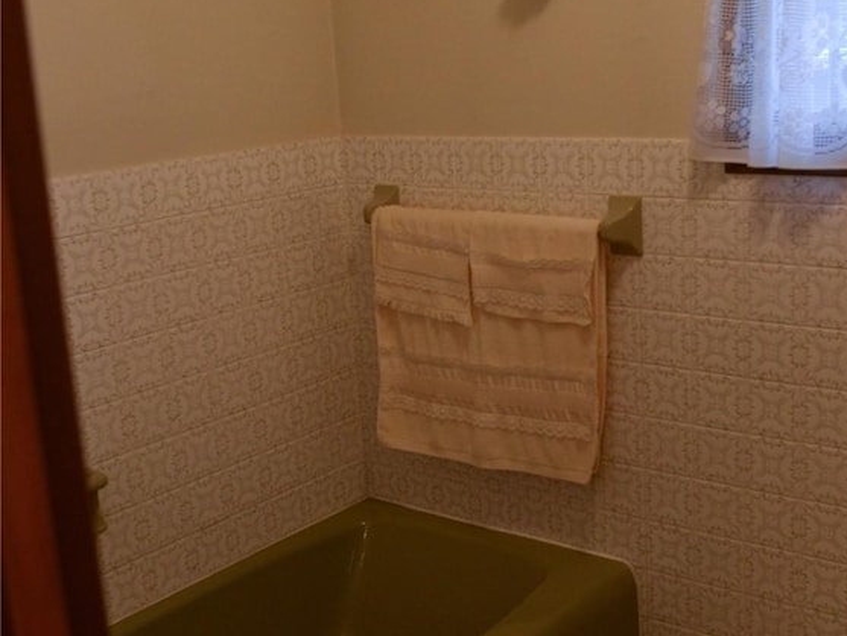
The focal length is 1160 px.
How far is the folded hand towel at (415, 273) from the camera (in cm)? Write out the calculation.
Edges: (421, 209), (421, 318)
Physical size ≈ 24.3 cm
Size in the image = 318 - 209 = 109 px
Distance from the camera = focal length · physical size / size in the image = 1160 · 24.3 / 109 = 258.6 cm
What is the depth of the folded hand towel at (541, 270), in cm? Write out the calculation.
Edges: (469, 270), (598, 270)
Physical size ≈ 26.9 cm
Size in the image = 598 - 469 = 129 px
Distance from the camera = focal length · physical size / size in the image = 1160 · 26.9 / 129 = 241.9 cm
